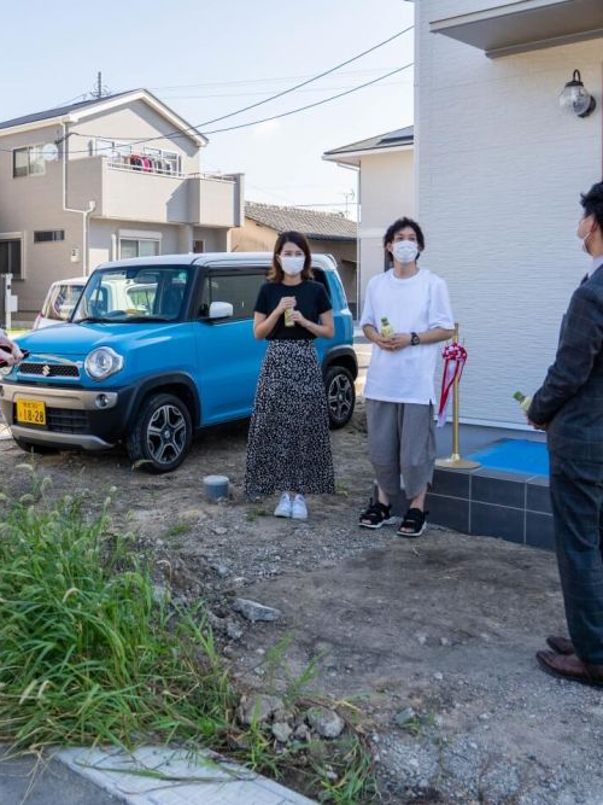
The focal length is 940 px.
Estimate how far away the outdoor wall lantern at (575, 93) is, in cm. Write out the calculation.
Edges: (566, 82), (587, 117)
Real size ~ 28.4 cm
Apparent size = sqrt((587 - 566)**2 + (117 - 82)**2) = 41 px
Depth = focal length * real size / apparent size = 940 * 28.4 / 41 = 651.1 cm
